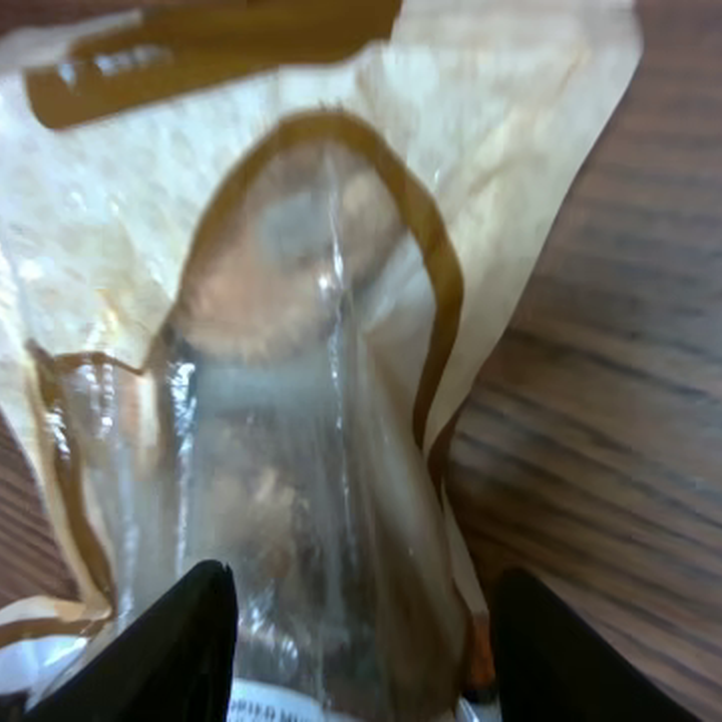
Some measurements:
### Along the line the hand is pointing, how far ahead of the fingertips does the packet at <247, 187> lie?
About 1.8in

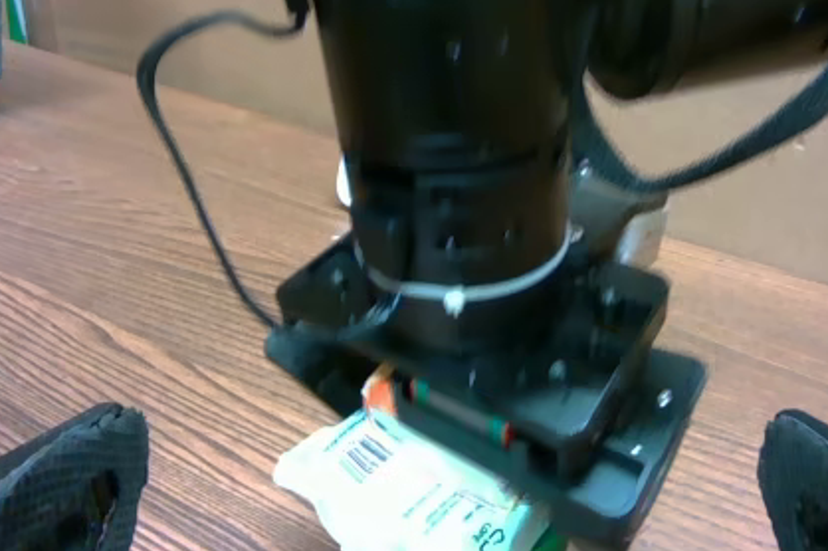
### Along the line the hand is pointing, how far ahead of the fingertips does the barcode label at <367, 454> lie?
About 3.0in

